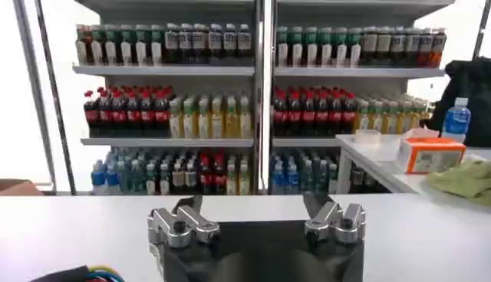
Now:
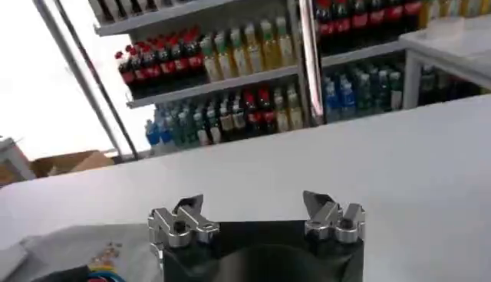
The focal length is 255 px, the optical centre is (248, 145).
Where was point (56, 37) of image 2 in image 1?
[29, 62]
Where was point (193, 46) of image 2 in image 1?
[163, 103]
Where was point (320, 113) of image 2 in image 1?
[267, 186]
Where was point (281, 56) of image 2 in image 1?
[240, 129]
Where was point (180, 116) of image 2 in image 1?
[133, 162]
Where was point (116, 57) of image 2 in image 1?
[86, 95]
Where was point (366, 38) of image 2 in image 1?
[312, 131]
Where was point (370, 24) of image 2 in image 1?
[316, 120]
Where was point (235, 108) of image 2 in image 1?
[189, 166]
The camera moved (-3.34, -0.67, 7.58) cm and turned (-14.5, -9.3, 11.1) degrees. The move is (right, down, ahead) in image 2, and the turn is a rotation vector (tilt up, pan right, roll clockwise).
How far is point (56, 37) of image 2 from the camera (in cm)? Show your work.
Same point in image 1: (29, 62)
Lens distortion: small
Corrected for the turn = (29, 62) rotated by (14.5, 9.3, -11.1) degrees = (60, 40)
Disparity in x = 60 - 56 = 4 px, too small to triangulate
Estimated depth ≈ 174.8 cm
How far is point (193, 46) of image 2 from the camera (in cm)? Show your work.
Same point in image 1: (163, 103)
Lens distortion: small
Corrected for the turn = (163, 103) rotated by (14.5, 9.3, -11.1) degrees = (190, 50)
Disparity in y = 50 - 46 = 4 px, too small to triangulate
Estimated depth ≈ 118.0 cm
